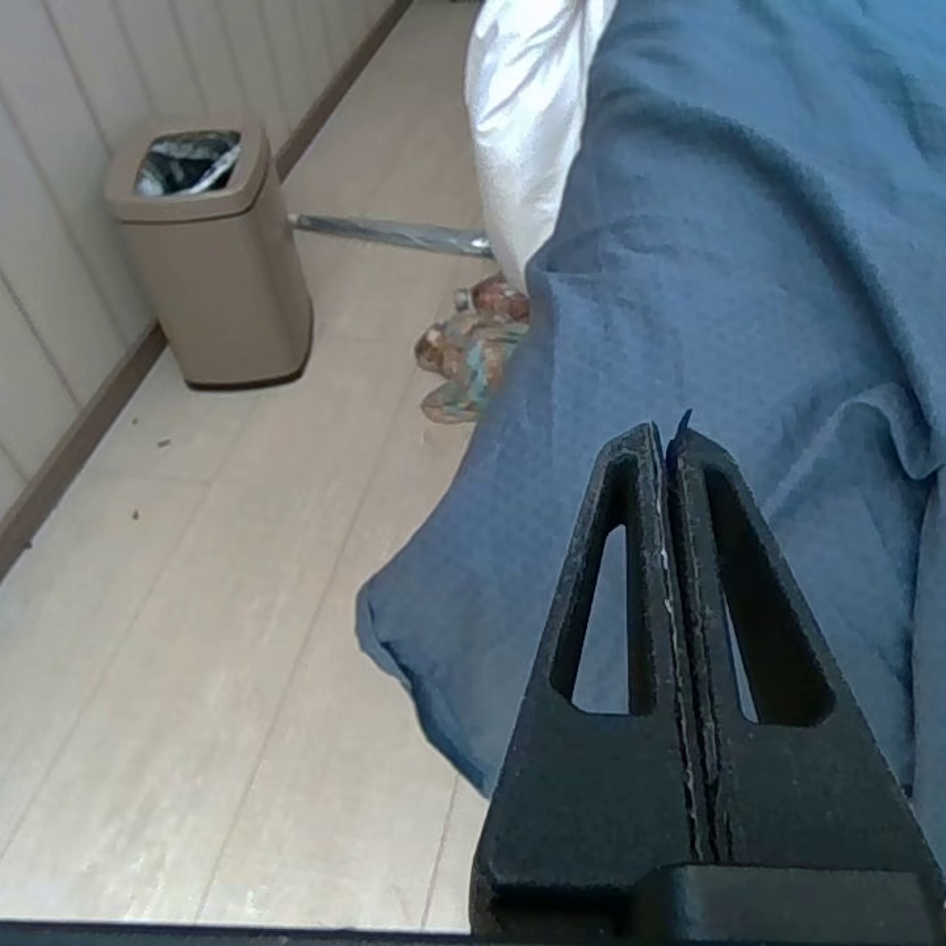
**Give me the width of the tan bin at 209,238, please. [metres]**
roughly 0.19 m

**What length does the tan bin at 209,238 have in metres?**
roughly 0.33 m

